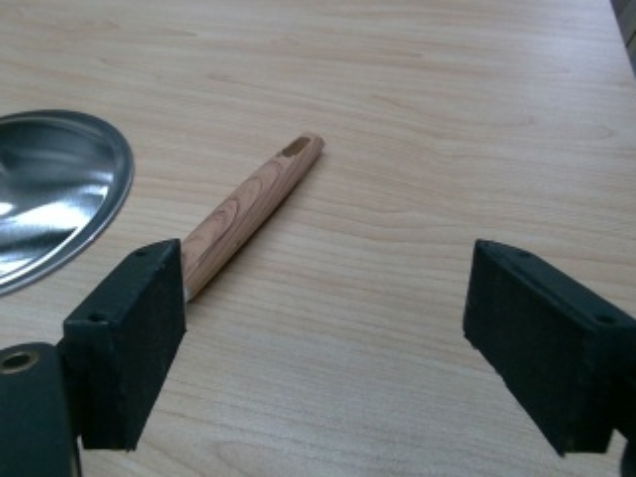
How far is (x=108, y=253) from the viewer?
8.04 inches

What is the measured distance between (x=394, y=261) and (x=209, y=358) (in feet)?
0.306

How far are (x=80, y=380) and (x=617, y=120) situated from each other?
1.021ft

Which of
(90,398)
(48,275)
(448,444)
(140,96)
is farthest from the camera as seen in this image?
(140,96)

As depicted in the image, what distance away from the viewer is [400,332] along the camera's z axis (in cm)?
18.2

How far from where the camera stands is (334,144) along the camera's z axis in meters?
0.255

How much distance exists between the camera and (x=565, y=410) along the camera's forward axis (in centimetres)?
7.4

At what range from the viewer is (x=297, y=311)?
187 millimetres

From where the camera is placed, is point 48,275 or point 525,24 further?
point 525,24

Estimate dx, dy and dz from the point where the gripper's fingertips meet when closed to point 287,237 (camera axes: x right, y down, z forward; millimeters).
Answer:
(-16, -7, 99)

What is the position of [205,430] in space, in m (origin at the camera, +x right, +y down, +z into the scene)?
(-0.041, 0.071, 0.156)

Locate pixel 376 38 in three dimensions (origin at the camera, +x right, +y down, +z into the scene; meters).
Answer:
(0.044, -0.152, 0.330)

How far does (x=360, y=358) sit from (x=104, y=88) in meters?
0.255

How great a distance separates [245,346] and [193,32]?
275mm

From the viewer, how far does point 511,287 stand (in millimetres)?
86

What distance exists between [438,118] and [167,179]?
0.545ft

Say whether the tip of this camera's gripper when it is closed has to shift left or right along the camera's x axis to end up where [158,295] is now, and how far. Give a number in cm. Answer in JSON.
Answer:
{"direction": "left", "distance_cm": 3.2}

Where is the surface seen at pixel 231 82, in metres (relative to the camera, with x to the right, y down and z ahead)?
(-0.060, -0.108, 0.296)

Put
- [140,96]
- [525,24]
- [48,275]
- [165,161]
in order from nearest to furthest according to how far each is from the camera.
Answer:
1. [48,275]
2. [165,161]
3. [140,96]
4. [525,24]

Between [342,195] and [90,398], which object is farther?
[342,195]

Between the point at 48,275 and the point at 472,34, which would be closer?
the point at 48,275

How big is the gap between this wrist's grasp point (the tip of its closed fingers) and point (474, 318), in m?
0.038

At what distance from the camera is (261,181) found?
210 millimetres

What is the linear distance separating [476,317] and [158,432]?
0.122m

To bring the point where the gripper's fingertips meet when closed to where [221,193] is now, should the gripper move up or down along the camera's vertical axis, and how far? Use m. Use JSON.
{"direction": "up", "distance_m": 0.031}

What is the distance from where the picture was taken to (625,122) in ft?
0.881

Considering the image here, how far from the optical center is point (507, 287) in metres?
0.087
